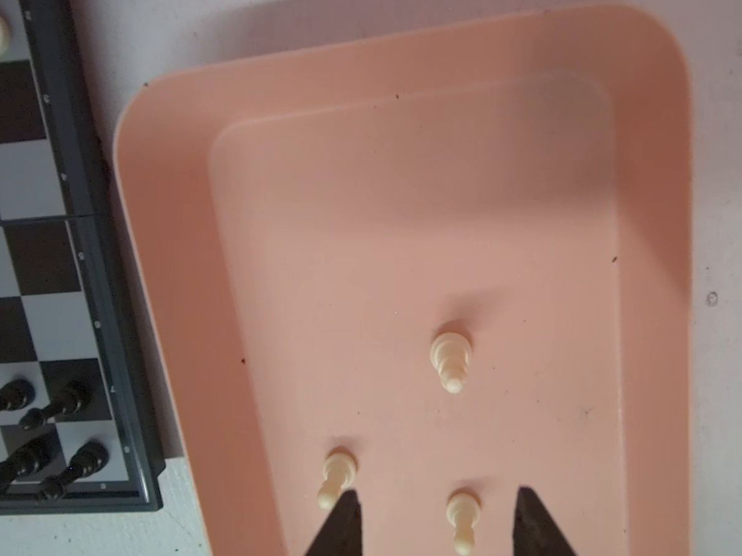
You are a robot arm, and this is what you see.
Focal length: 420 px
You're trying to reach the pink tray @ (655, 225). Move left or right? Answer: To center on the pink tray @ (655, 225), the arm must translate right.
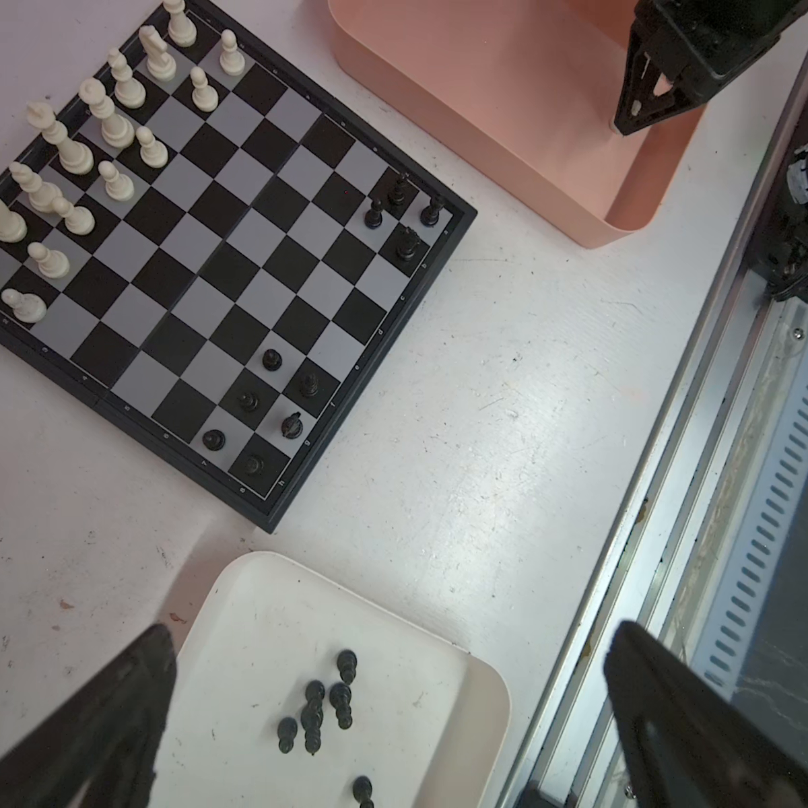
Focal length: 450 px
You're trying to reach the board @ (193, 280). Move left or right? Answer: To center on the board @ (193, 280), the arm must translate left.
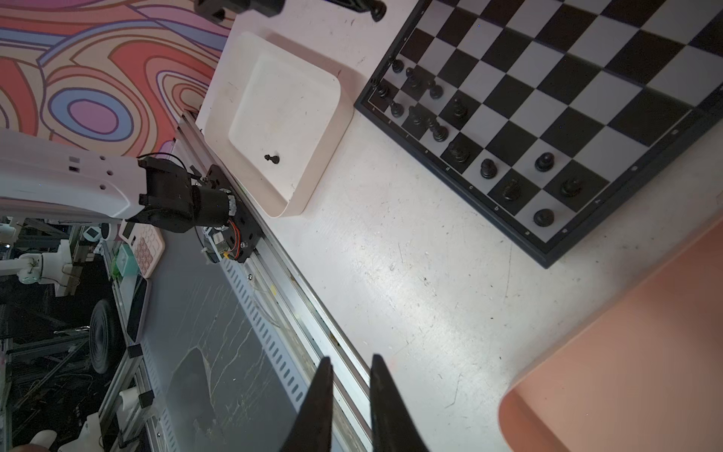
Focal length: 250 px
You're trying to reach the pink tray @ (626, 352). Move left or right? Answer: To center on the pink tray @ (626, 352), the arm must translate right.
